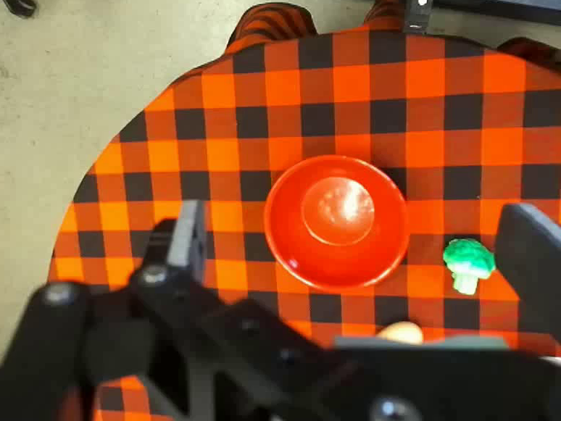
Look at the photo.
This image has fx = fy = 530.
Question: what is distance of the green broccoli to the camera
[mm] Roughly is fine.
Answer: 590

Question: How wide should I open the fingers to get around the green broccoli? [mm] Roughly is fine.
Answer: 51

